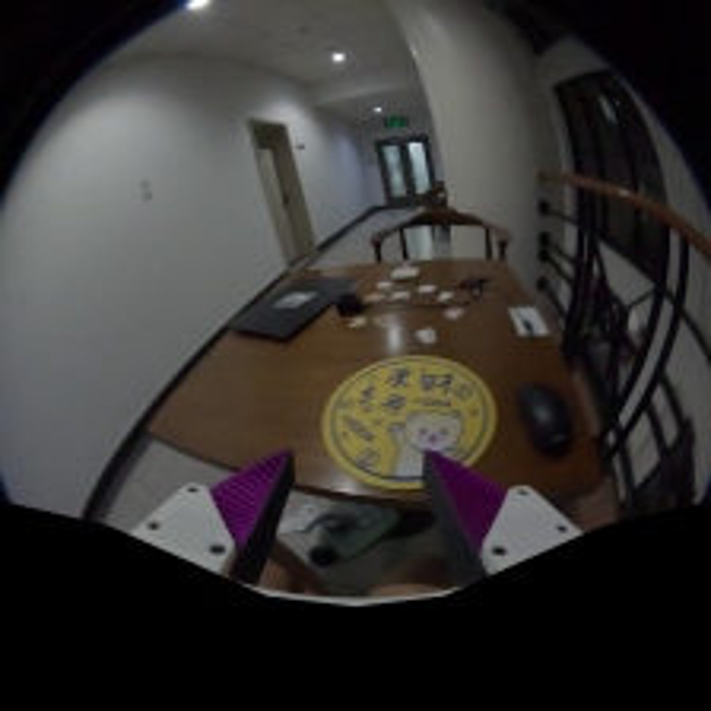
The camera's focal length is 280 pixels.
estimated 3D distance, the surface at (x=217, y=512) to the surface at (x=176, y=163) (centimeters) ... 239
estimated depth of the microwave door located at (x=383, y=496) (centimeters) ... no microwave door visible
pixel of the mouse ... (x=550, y=414)
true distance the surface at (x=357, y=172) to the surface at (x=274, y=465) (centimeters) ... 660
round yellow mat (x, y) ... (x=407, y=417)
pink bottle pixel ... not in view
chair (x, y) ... (x=442, y=217)
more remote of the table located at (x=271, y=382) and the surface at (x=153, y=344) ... surface at (x=153, y=344)
